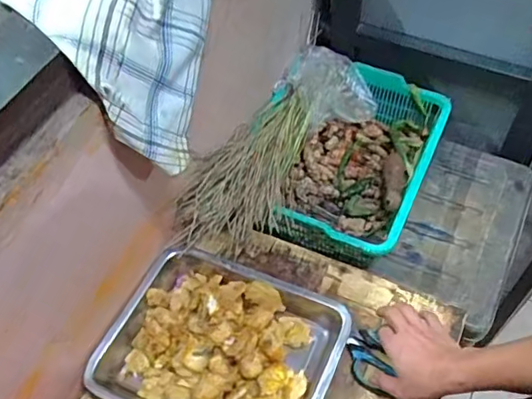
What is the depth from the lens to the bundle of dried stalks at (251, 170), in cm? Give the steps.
Opposite edges: (297, 88), (229, 254)
Physical size across the view ≈ 29.1 cm
Size in the image = √((297 − 229)² + (254 − 88)²) = 179 px
Focal length ≈ 530 px
Depth = focal length × physical size / size in the image = 530 × 29.1 / 179 = 86.2 cm
